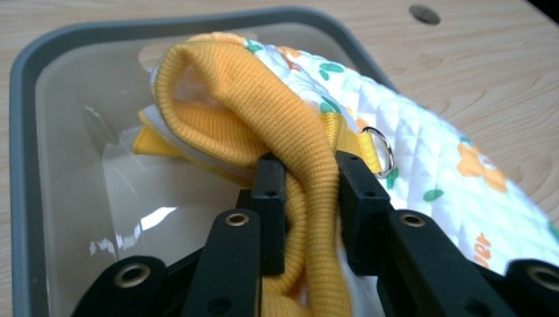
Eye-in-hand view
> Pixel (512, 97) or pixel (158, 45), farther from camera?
Ranking pixel (512, 97) and pixel (158, 45) by depth, the farther comes out as pixel (512, 97).
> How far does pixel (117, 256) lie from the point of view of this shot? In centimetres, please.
As far as I can tell, pixel (117, 256) is 17.8 centimetres from the camera.
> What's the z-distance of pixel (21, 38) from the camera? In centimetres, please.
Pixel (21, 38) appears at a camera distance of 25.4 centimetres.
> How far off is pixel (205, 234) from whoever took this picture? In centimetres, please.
The distance from the camera to pixel (205, 234) is 19.7 centimetres.
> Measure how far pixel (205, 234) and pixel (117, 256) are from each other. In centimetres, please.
Taking depth into account, pixel (205, 234) and pixel (117, 256) are 5.4 centimetres apart.
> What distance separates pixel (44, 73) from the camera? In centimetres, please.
In this image, the depth of pixel (44, 73) is roughly 14.9 centimetres.
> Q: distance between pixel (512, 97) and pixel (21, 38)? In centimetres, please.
A string stretched from pixel (512, 97) to pixel (21, 38) would measure 52.6 centimetres.
